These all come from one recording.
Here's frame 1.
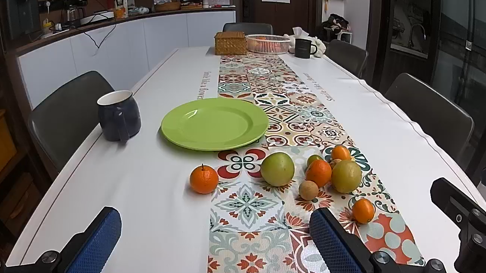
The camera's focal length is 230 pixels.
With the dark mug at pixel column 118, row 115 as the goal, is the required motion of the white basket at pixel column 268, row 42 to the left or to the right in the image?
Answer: left
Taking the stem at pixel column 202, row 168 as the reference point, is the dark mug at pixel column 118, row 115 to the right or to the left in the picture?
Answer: left
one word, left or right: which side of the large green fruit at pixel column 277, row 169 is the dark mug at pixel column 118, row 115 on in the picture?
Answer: left
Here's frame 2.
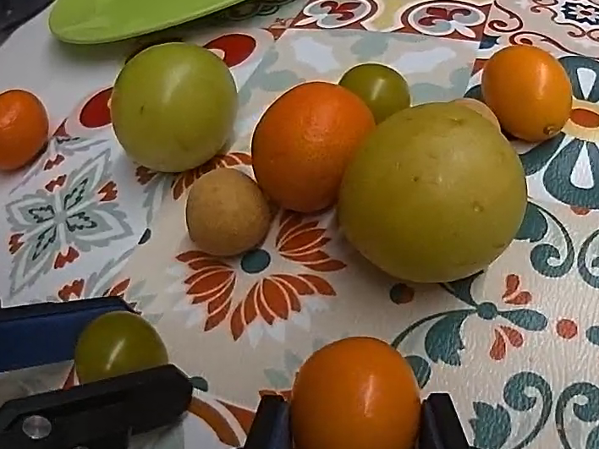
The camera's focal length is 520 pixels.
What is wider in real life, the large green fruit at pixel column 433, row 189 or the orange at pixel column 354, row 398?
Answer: the large green fruit
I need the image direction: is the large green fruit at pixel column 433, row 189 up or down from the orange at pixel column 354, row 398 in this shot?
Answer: up
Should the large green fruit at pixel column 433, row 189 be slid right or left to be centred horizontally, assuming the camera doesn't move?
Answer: left
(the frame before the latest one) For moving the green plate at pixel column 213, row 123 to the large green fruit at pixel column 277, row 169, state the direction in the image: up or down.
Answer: down
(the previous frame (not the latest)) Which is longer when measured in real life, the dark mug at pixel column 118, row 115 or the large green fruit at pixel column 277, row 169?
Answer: the dark mug
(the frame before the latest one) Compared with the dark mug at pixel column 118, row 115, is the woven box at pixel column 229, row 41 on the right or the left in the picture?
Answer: right
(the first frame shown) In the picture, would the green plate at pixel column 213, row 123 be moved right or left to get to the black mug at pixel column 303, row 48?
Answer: right
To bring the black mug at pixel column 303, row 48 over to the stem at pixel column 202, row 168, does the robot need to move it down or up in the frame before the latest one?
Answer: down
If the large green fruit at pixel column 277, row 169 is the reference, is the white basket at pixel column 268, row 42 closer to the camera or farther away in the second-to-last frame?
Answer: farther
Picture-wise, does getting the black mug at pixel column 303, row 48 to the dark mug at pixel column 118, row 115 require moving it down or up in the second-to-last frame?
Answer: down
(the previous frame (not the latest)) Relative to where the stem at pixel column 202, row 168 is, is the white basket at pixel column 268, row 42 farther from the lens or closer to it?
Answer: farther
